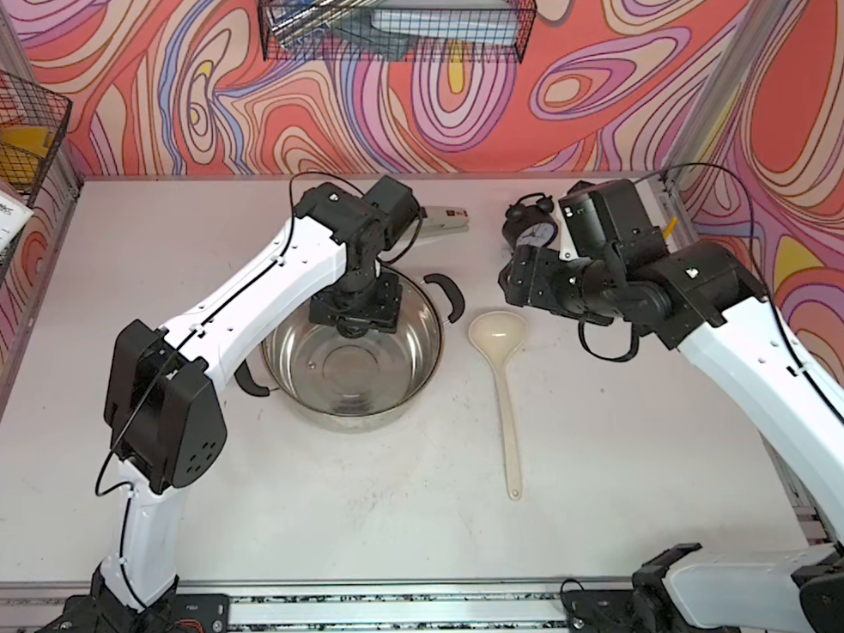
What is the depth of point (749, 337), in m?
0.468
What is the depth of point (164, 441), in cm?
50.2
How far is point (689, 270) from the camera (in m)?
0.497
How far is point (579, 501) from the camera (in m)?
0.858
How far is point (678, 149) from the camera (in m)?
1.210
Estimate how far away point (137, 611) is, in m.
0.627
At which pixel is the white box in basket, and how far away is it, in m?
(464, 2), 0.900 m
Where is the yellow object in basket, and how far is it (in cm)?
(17, 154), 79.0 cm
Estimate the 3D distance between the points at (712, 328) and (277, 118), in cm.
84.3
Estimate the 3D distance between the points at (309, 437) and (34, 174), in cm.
51.5
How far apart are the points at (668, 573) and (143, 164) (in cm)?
106.0
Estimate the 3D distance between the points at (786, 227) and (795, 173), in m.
0.081
